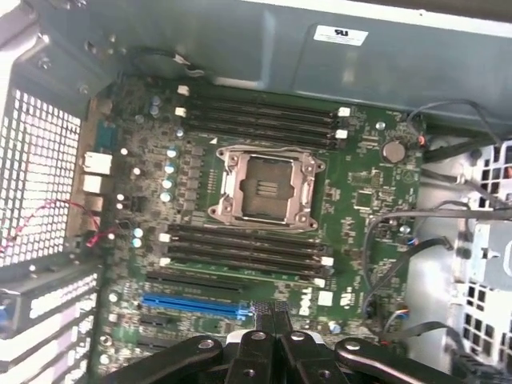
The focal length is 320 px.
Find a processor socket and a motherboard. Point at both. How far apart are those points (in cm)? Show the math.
Processor socket: at (267, 183), depth ≈ 29.8 cm
Motherboard: at (246, 195), depth ≈ 29.6 cm
Offset across the image ≈ 2.3 cm
Depth offset = 29.8 - 29.6 = 0.2 cm
Straight-line distance = √(offset across the image² + depth offset²) = √(2.3² + 0.2²) = 2.3 cm
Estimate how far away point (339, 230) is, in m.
0.299
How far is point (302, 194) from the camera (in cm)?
29.5
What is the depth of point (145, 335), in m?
0.296
